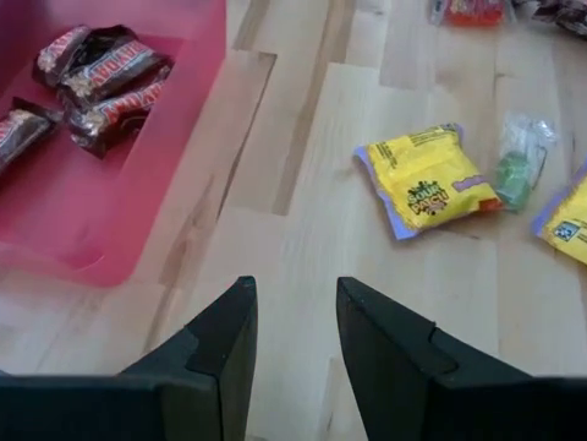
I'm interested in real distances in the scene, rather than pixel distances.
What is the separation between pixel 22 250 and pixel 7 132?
0.465ft

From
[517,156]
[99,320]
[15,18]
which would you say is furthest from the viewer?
[15,18]

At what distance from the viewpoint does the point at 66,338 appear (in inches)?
8.59

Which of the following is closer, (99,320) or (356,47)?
(99,320)

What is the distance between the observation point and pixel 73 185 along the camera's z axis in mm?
269

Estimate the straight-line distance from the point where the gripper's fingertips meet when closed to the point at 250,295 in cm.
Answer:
2.3

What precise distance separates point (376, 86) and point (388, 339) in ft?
0.940

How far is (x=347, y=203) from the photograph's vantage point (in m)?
0.268

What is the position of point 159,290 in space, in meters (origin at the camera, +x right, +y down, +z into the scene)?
(-0.082, 0.043, 0.235)

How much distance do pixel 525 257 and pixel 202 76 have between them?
0.249 m

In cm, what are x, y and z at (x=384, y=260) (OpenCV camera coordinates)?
(5.5, 2.4, 24.8)

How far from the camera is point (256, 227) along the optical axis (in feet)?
0.845

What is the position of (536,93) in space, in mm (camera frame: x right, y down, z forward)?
(187, -98, 322)

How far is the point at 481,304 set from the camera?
0.774 feet

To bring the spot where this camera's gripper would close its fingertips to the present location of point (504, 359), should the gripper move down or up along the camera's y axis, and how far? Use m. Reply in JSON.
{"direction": "down", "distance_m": 0.055}

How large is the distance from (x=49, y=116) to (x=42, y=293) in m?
0.137

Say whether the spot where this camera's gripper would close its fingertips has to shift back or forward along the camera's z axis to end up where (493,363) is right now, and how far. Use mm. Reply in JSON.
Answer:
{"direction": "back", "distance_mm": 46}

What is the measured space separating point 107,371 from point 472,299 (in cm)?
21.2

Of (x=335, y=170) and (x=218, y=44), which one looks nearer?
(x=335, y=170)

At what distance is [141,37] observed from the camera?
1.148ft

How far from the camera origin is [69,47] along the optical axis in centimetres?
30.1

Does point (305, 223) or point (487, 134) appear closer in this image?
point (305, 223)

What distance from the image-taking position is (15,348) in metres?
0.214

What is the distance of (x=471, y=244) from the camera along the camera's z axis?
10.04 inches

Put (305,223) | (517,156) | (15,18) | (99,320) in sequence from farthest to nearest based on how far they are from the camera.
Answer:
(15,18)
(517,156)
(305,223)
(99,320)

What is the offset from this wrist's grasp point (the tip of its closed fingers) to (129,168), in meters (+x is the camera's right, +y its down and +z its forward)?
(-0.087, -0.047, 0.090)

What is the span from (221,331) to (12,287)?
23.0 centimetres
